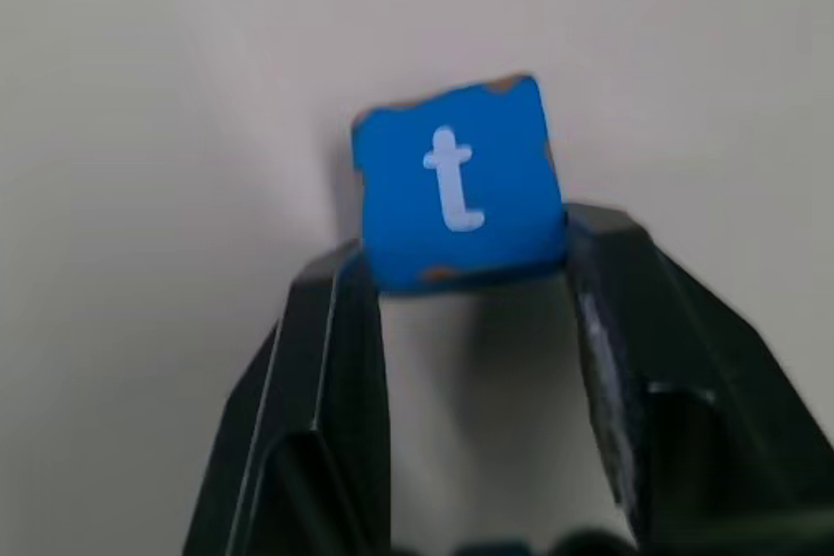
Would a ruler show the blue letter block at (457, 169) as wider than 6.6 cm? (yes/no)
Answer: No.
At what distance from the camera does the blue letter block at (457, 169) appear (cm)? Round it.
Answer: About 10 cm.
